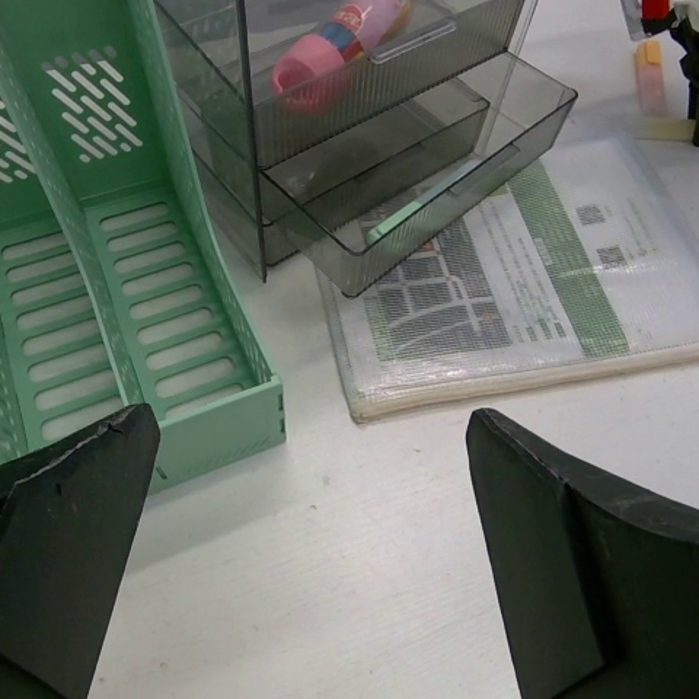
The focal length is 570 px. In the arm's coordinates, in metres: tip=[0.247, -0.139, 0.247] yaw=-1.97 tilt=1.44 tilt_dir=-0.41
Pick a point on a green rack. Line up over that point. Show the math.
Green rack: pixel (57, 291)
Spot straight below the gripper: (296, 585)
Offset right in the image ≈ -0.192 m
Offset up in the image ≈ 0.208 m
Image right, in the arm's axes = (cos(yaw), sin(yaw)) = (cos(-1.97), sin(-1.97)) = (-0.389, -0.921)
Image up, in the arm's axes = (-sin(yaw), cos(yaw)) = (0.921, -0.389)
Move = offset right × image right + offset up × image up = -0.192 × (-0.389, -0.921) + 0.208 × (0.921, -0.389) = (0.266, 0.096) m
New position = tip + move = (0.247, -0.139) + (0.266, 0.096) = (0.513, -0.043) m
Length of the move = √(0.266² + 0.096²) = 0.283 m
Lined up before the move (within 0.02 m)? 0.283 ≥ 0.02, so no
